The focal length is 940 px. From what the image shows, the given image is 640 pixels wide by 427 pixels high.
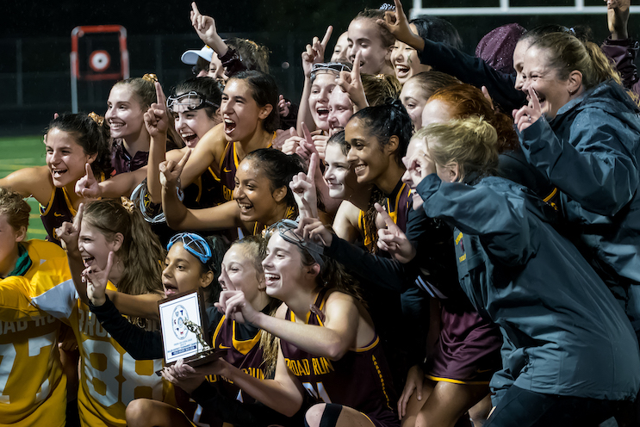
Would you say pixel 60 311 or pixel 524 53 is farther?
pixel 60 311

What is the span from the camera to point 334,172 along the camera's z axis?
355cm

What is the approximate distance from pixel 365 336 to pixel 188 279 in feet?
3.22

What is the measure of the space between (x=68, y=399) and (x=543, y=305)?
2.49 meters

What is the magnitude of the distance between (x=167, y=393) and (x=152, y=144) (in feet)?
3.65

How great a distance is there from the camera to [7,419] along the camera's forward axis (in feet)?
12.9

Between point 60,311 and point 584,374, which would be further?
point 60,311

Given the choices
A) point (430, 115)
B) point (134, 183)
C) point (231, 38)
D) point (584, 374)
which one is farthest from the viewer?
point (231, 38)

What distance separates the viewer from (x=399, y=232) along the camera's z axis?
311 cm

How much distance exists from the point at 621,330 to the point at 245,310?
120 cm

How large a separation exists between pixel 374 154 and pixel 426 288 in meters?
0.54

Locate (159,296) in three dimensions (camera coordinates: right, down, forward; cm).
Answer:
(-68, 35, 398)

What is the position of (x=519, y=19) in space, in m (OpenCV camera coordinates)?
(5.95, -5.79, 28.32)

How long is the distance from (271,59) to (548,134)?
29515 millimetres

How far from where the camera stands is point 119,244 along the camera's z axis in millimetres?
3933

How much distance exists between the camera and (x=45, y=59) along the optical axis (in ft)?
110

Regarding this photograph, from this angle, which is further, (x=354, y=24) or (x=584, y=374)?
(x=354, y=24)

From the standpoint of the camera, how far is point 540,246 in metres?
2.76

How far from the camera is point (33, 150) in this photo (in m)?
24.6

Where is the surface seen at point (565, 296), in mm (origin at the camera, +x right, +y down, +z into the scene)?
(713, 241, 2743)

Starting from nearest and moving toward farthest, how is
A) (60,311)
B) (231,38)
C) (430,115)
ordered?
(430,115)
(60,311)
(231,38)

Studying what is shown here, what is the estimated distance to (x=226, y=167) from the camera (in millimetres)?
4508

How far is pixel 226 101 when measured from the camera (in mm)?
4386
